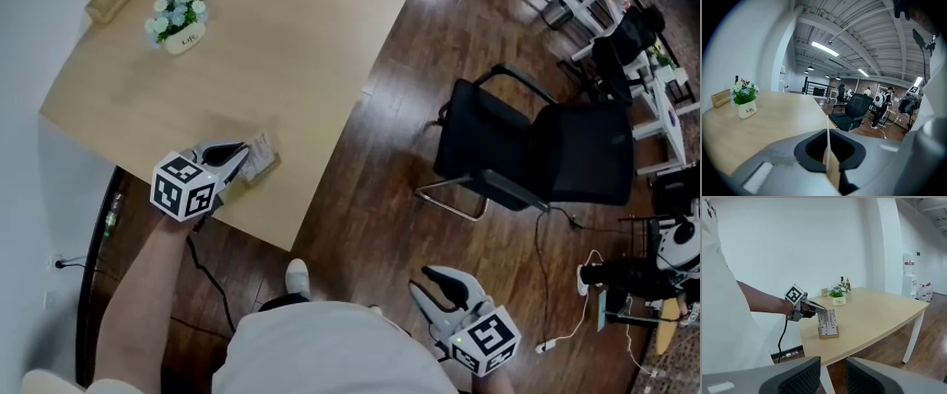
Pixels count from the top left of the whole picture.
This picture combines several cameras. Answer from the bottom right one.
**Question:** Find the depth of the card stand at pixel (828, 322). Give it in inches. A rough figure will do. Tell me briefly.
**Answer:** I'd say 19 inches.

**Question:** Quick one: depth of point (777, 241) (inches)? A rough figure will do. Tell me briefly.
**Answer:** Close to 41 inches.

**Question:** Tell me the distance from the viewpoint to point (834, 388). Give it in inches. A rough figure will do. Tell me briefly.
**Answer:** About 29 inches.

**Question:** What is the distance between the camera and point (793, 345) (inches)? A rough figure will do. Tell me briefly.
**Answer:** Looks like 50 inches.

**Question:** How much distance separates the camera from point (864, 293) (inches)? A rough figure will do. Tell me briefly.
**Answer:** Point (864, 293) sits about 45 inches away.

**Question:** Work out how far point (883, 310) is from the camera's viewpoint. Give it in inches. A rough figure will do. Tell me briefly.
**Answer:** 26 inches from the camera.

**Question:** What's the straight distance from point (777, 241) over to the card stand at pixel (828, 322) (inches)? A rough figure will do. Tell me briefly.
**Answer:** Around 43 inches, point to point.

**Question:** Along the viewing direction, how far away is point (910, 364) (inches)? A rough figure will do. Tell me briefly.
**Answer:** 30 inches or so.

